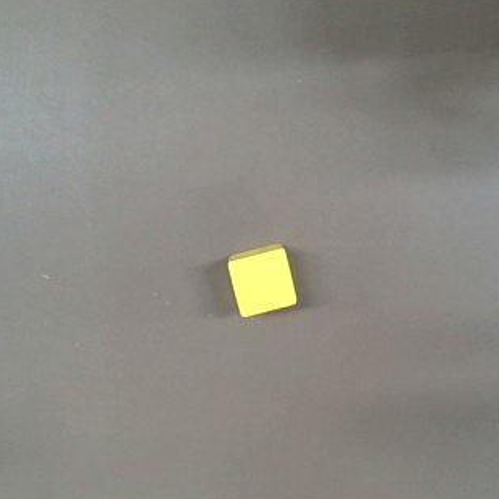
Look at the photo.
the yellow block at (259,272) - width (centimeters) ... 5.0
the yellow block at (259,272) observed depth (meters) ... 0.523
